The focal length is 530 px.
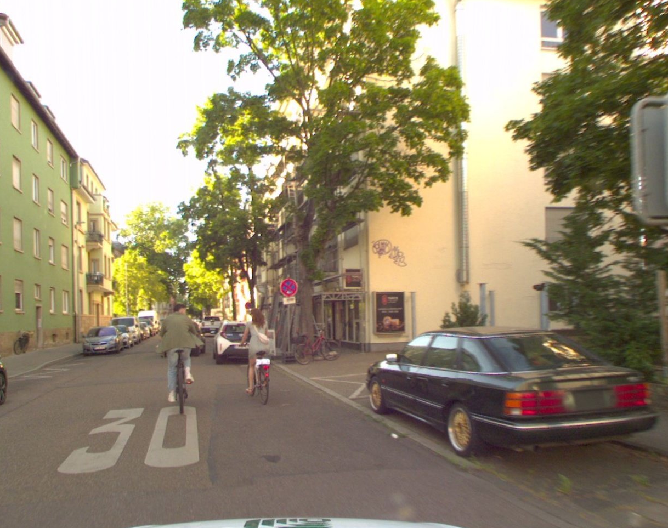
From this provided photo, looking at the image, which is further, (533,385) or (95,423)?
(95,423)

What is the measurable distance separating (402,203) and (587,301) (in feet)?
35.2

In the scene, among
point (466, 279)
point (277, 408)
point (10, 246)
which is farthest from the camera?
point (10, 246)

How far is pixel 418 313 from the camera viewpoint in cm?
2108

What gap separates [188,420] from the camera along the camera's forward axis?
25.1 feet

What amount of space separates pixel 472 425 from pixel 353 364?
1067cm

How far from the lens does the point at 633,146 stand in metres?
4.55

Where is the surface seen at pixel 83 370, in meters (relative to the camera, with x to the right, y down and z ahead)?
(-8.18, 3.41, 16.29)

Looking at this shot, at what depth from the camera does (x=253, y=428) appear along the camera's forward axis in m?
7.07

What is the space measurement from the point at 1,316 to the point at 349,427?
2070cm

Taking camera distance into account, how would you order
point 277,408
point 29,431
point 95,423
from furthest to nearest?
point 277,408, point 95,423, point 29,431

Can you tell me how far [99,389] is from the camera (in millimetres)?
11323

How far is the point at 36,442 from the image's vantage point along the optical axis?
625cm

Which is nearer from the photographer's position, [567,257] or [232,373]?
[567,257]

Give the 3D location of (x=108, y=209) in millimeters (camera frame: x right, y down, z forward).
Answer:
(-20950, -4955, 47861)

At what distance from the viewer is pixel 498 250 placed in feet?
71.4

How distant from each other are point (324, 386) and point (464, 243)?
37.1 ft

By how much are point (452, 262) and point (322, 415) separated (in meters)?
14.4

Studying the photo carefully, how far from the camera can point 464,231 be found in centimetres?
2135

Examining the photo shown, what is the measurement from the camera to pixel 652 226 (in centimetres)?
459

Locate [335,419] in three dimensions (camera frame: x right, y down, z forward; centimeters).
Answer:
(-1, 238, 806)

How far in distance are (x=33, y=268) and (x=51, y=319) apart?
442cm
